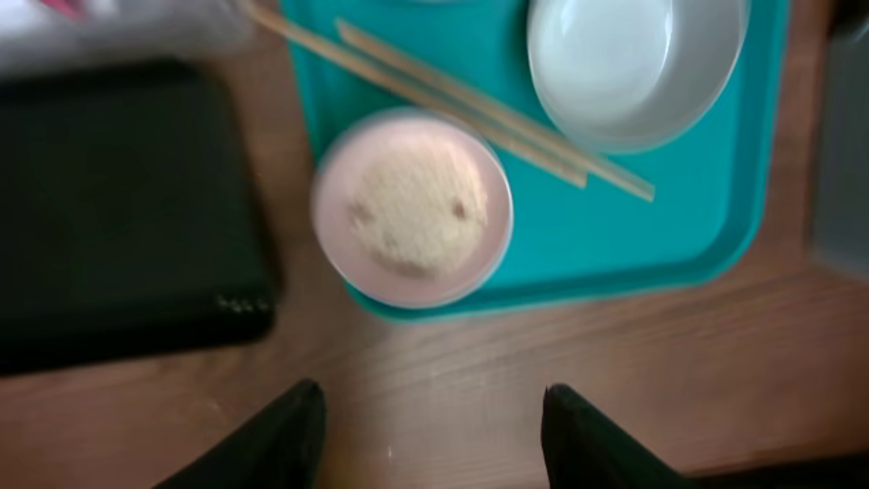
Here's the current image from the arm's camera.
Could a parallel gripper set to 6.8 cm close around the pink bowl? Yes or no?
No
